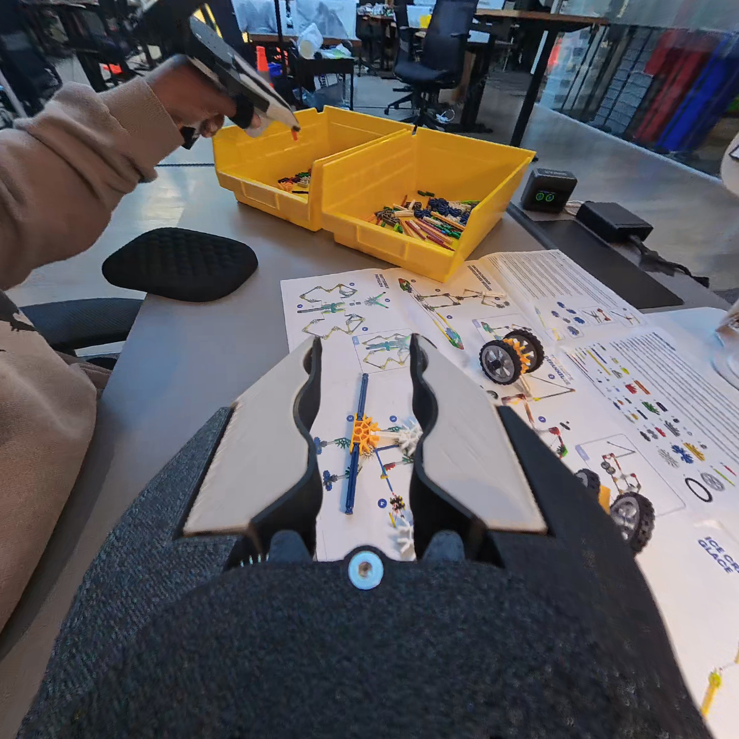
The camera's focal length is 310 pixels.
camera-to-white snowflake connector at pixel <410, 433> distance (cm): 26.8
depth at the grey table at pixel <192, 360> (cm): 31.3
depth reading for the orange hub at pixel <525, 356> (cm): 28.9
viewer distance to the white printed instruction sheet at pixel <567, 360> (cm): 33.6
distance from camera to point <521, 516> (cm): 6.4
the yellow round connector at pixel <361, 433> range from camera (cm): 26.2
point <146, 66> distance from lens (cm): 419.8
depth reading for point <277, 164> (cm): 59.7
